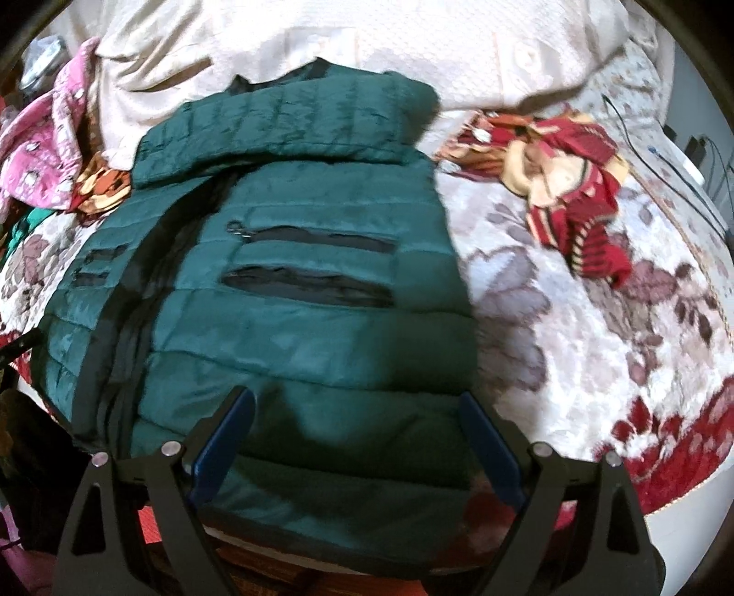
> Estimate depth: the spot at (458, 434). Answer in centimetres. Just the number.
11.0
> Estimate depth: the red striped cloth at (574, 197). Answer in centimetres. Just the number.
20.7
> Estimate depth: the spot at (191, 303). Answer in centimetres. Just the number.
16.2
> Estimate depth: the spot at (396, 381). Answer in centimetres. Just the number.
12.8
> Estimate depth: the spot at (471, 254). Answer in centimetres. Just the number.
21.2
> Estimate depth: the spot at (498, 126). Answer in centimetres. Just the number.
30.7
